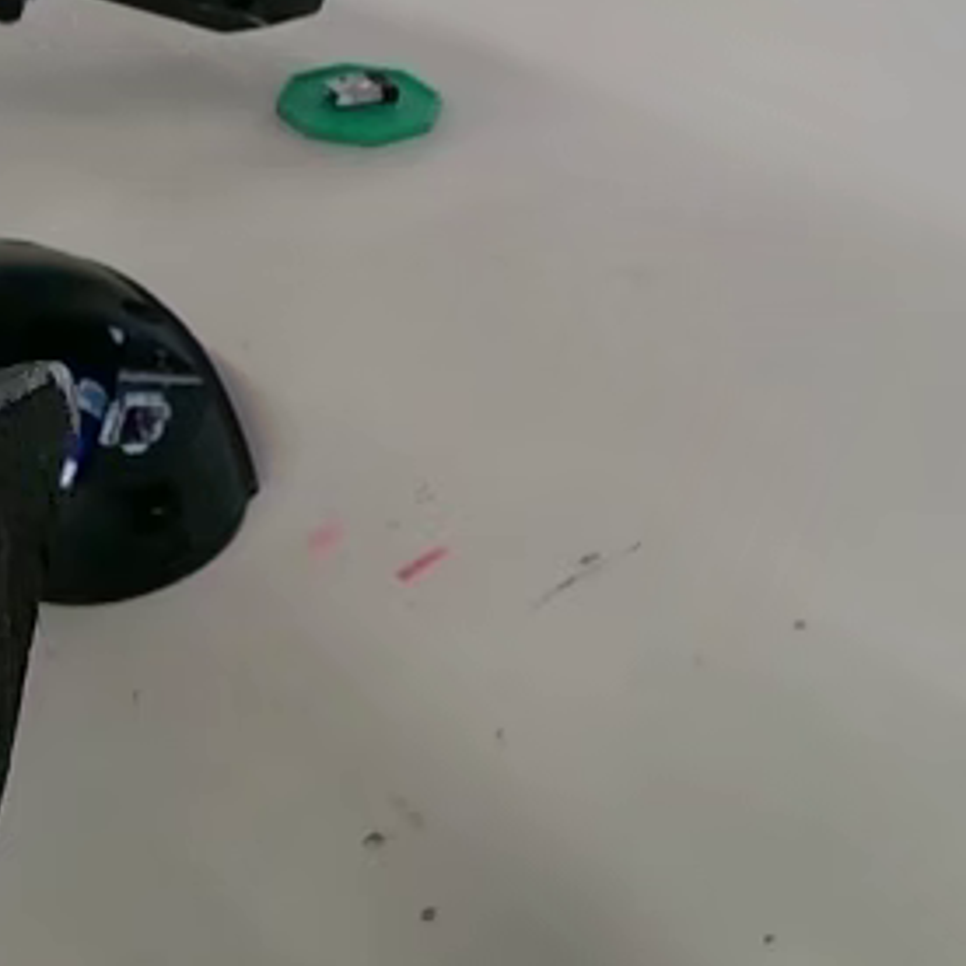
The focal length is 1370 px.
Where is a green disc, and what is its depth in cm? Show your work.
Position in the image: (348, 103)
Edges: (278, 105), (439, 105)
Size in the image = 439 − 278 = 161 px
Actual size ≈ 4.6 cm
Depth = focal length × actual size ÷ size in the image = 1370 × 4.6 ÷ 161 = 39.1 cm
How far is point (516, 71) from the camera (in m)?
0.42
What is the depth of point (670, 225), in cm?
35.1
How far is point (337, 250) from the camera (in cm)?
33.4
